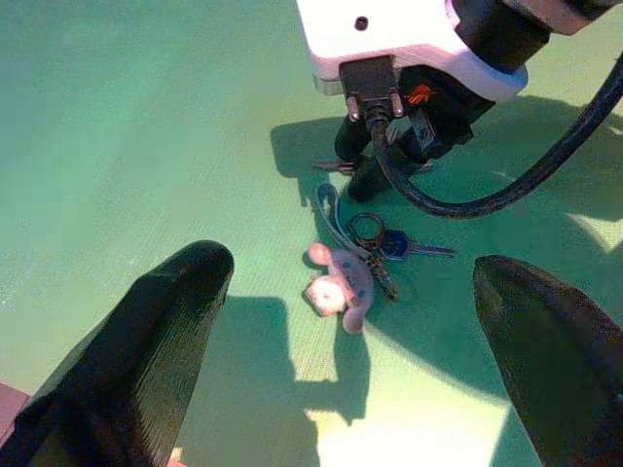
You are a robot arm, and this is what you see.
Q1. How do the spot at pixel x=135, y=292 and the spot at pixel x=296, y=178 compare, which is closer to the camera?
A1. spot at pixel x=135, y=292

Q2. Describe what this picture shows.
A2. A bunch of keys with a pink animal-shaped charm lies on a green surface, with dark gripper fingers at the lower edges and a white and black robotic device with a cable above.

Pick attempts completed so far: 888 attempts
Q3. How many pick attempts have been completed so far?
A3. 888 attempts

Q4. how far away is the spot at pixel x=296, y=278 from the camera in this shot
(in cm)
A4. 23.3

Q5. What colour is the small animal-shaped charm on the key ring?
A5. The charm is pink.

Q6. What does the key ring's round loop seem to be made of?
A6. Metal

